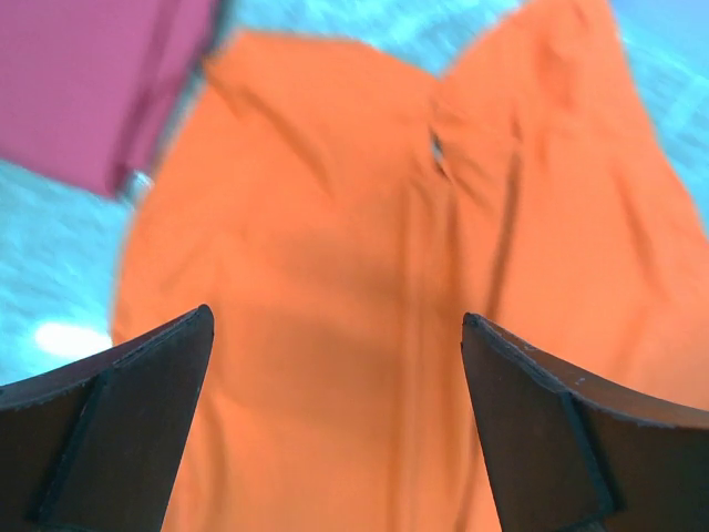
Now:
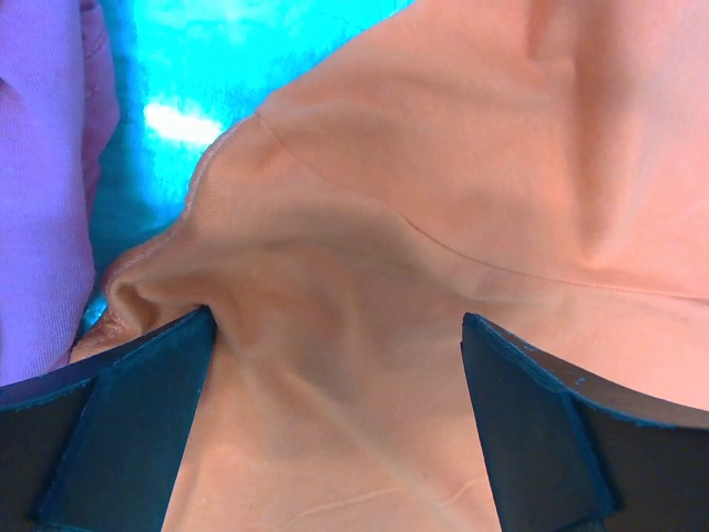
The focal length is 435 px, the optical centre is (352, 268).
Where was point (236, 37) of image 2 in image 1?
out of view
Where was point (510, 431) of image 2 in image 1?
on the gripper
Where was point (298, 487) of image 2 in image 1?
[278, 222]
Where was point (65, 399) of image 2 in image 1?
on the gripper
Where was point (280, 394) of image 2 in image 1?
[279, 150]
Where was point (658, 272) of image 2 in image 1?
[498, 134]
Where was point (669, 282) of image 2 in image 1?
[505, 142]
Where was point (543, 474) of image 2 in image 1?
on the gripper
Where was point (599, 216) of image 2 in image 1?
[461, 92]
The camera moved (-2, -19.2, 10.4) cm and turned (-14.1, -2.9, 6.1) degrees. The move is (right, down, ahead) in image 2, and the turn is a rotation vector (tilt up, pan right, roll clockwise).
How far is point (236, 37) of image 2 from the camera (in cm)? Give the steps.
Same point in image 1: out of view, so can't triangulate
Depth by eye: about 12.8 cm
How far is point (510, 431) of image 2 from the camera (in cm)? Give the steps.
Same point in image 1: it moves with the camera, so can't triangulate
Depth by eye: about 10.2 cm
